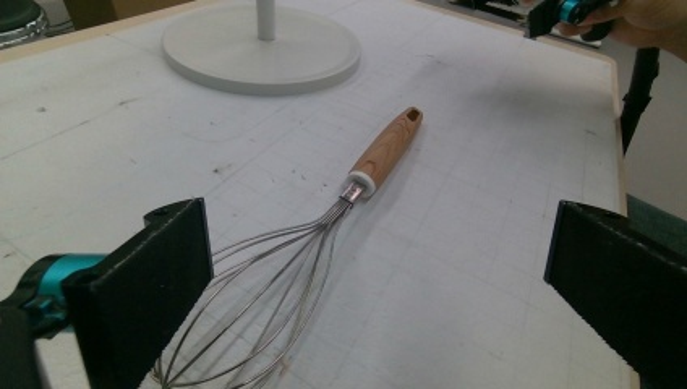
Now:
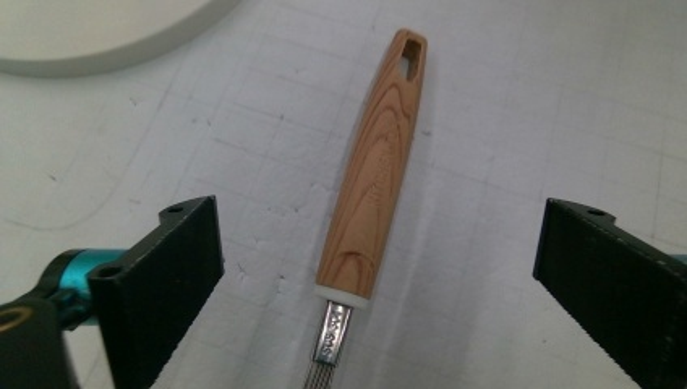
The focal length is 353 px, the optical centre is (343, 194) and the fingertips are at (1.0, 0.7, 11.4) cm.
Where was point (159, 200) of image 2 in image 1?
[265, 142]
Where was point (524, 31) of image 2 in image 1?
[475, 126]
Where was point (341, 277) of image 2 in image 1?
[364, 168]
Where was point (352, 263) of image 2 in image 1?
[370, 165]
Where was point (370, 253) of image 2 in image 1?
[380, 165]
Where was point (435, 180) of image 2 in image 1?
[418, 167]
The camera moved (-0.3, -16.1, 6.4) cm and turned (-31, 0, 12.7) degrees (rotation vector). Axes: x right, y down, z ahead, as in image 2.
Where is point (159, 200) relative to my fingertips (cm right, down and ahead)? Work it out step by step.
In image 1: (265, 142)
Lens distortion: small
Corrected for the turn = (265, 142) rotated by (31, 0, -12.7) degrees = (208, -67)
Disparity in y = -67 − 200 = -267 px
Pixels from centre = -67 − 194 = -261 px
Depth = (focal length × move down − pixels from centre × move ahead) / disparity = (353 × (-16.1) − (-261) × 6.4) / (-267) = (-5683.3 − (-1670.4)) / (-267) = -4012.9 / (-267) = 15.0 cm
Right of the camera = (x − centre x) × depth / focal length = (159 − 343) × 15.0 / 353 = -7.8 cm
Down from the camera = (y − centre y) × depth / focal length = (200 − 194) × 15.0 / 353 = 0.3 cm
Offset = (right, down, depth) − fingertips = (-7.8, 0.3, 15.0) − (1.0, 0.7, 11.4) = (-8.8, -0.4, 3.6) cm
Between the fingers? no
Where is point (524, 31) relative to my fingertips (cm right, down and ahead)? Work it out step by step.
In image 1: (475, 126)
Lens distortion: small
Corrected for the turn = (475, 126) rotated by (31, 0, -12.7) degrees = (471, -165)
Disparity in y = -165 − 31 = -196 px
Pixels from centre = -165 − 194 = -359 px
Depth = (focal length × move down − pixels from centre × move ahead) / disparity = (353 × (-16.1) − (-359) × 6.4) / (-196) = (-5683.3 − (-2297.6)) / (-196) = -3385.7 / (-196) = 17.3 cm
Right of the camera = (x − centre x) × depth / focal length = (524 − 343) × 17.3 / 353 = 8.9 cm
Down from the camera = (y − centre y) × depth / focal length = (31 − 194) × 17.3 / 353 = -8.0 cm
Offset = (right, down, depth) − fingertips = (8.9, -8.0, 17.3) − (1.0, 0.7, 11.4) = (7.9, -8.7, 5.9) cm
Between the fingers? no
